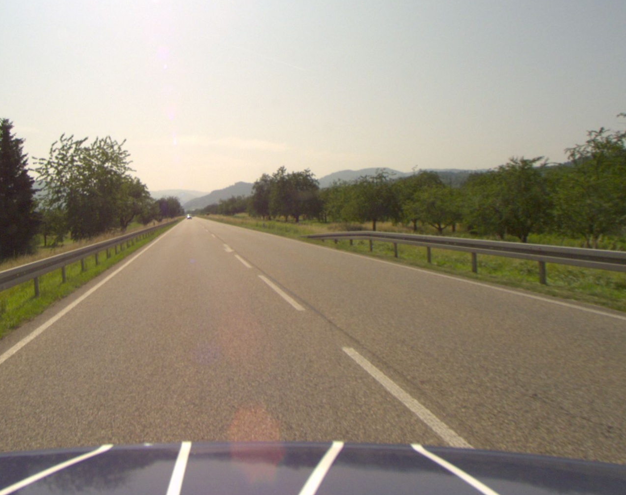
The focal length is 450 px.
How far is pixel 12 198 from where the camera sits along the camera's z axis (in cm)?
3917

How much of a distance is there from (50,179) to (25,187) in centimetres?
1336

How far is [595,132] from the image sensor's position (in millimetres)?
51201

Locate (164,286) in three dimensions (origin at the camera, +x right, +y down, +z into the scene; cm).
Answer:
(-355, 96, 1015)

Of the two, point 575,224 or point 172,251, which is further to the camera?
point 575,224

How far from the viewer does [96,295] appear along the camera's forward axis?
29.3 feet

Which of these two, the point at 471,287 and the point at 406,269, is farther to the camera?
the point at 406,269

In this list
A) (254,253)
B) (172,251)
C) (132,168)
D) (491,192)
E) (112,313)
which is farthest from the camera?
(491,192)

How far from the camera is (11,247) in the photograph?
4017 centimetres

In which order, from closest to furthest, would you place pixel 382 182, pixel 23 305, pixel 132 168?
1. pixel 23 305
2. pixel 132 168
3. pixel 382 182

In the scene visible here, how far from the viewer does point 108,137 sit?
3465cm

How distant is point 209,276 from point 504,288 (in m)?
6.58

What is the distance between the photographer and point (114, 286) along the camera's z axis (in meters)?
9.99

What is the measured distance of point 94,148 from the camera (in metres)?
33.6

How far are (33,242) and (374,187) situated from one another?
40822 millimetres

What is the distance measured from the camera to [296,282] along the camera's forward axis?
1093cm

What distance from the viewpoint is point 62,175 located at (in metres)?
29.9

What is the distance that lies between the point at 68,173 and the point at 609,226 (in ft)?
115

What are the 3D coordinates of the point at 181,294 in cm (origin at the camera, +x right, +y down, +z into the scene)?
(-280, 101, 916)

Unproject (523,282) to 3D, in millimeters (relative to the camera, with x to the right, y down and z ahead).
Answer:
(4597, 776, 12397)

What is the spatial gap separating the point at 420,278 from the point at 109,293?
732 centimetres

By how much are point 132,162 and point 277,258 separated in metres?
25.1

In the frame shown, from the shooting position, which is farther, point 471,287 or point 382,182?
point 382,182
